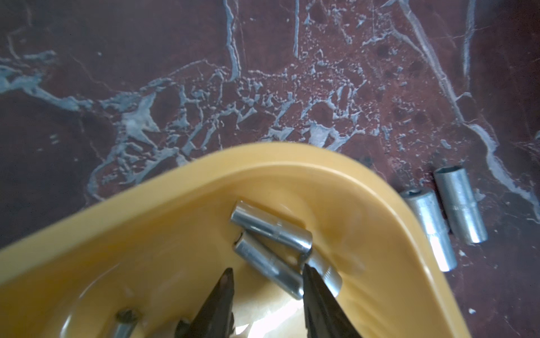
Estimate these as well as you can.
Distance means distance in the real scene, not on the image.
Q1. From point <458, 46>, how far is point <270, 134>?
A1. About 166 millimeters.

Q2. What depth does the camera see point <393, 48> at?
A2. About 136 millimeters.

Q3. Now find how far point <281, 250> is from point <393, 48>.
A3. About 152 millimeters.

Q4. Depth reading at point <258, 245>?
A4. About 101 millimeters.

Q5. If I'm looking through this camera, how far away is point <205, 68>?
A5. About 110 millimeters.

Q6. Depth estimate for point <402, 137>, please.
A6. About 134 millimeters.

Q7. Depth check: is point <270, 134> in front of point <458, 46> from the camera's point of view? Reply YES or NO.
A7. YES.

